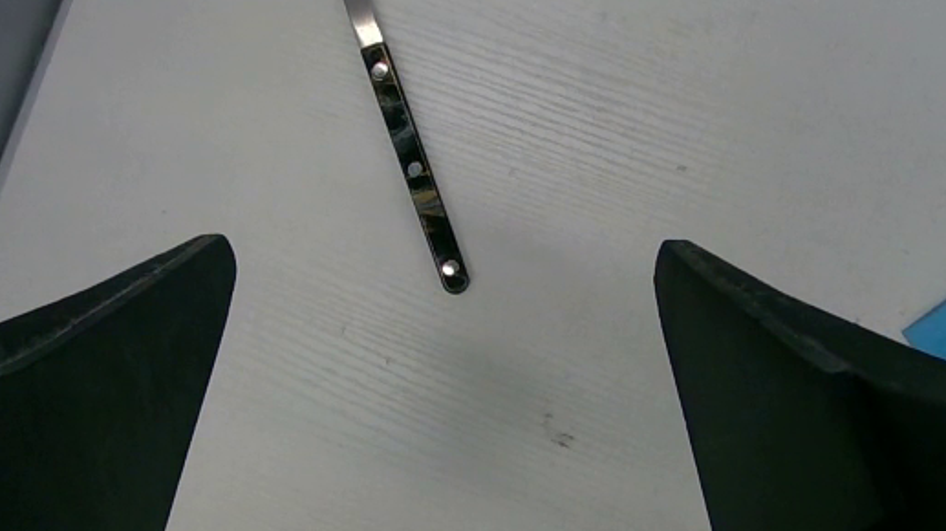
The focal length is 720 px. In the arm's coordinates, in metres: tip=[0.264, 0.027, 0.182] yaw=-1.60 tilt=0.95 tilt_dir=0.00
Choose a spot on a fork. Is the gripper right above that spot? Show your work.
Fork: pixel (377, 68)
Spot straight below the gripper: (473, 235)
Offset right in the image ≈ -0.042 m
Offset up in the image ≈ 0.073 m
Image right, in the arm's axes = (cos(yaw), sin(yaw)) = (cos(-1.60), sin(-1.60)) = (-0.029, -1.000)
Image up, in the arm's axes = (-sin(yaw), cos(yaw)) = (1.000, -0.029)
Move = offset right · image right + offset up · image up = -0.042 · (-0.029, -1.000) + 0.073 · (1.000, -0.029) = (0.074, 0.040) m
New position = tip + move = (0.264, 0.027) + (0.074, 0.040) = (0.338, 0.067) m
Length of the move = √(0.074² + 0.040²) = 0.084 m
Lined up (within 0.02 m)? 0.084 ≥ 0.02, so no
